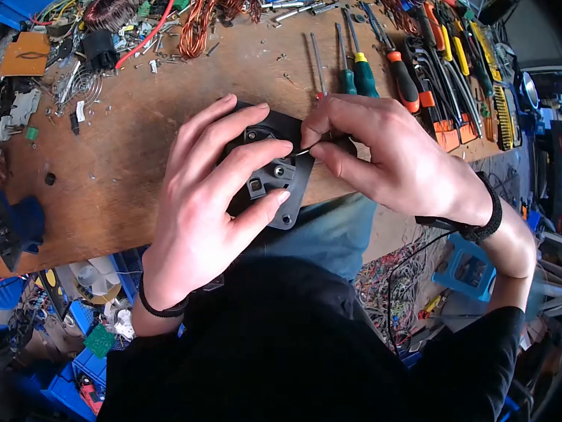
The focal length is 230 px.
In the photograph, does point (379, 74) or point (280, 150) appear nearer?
point (280, 150)

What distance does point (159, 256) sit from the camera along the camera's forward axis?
16.8 cm

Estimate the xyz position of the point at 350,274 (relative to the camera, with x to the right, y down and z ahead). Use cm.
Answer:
(17.5, 15.5, 52.7)

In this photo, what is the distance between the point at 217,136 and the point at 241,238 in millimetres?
81

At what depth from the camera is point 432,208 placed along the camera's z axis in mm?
152

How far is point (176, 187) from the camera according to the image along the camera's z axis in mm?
151

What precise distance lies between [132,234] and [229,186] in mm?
219

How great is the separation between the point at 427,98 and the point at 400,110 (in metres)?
0.239

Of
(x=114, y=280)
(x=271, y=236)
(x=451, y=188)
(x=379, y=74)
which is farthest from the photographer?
(x=114, y=280)

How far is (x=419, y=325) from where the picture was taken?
1.264 m

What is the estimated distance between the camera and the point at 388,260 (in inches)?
46.89

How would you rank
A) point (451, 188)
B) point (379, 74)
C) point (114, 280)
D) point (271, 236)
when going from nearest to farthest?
1. point (451, 188)
2. point (379, 74)
3. point (271, 236)
4. point (114, 280)

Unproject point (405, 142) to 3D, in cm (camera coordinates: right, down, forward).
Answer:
(8.7, -4.7, 13.4)

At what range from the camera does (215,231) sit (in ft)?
0.525

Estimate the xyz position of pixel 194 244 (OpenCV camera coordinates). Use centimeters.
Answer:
(-6.3, 2.5, 15.5)

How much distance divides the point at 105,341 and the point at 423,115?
136.5 centimetres

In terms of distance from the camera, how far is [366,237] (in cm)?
54.2

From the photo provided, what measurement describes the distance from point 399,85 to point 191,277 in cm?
38.9

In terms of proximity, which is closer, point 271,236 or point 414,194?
point 414,194

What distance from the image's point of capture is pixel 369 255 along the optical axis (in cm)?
117.1

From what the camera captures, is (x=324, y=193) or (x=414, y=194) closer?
(x=414, y=194)

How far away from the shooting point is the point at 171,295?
0.180m

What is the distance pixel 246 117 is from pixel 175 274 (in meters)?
0.139
